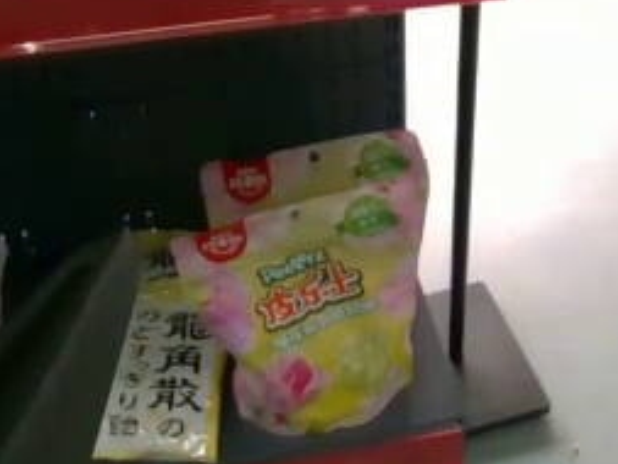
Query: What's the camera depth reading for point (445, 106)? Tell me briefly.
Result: Roughly 198.5 cm.
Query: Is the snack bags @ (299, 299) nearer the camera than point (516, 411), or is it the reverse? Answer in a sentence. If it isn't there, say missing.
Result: The snack bags @ (299, 299) are closest.
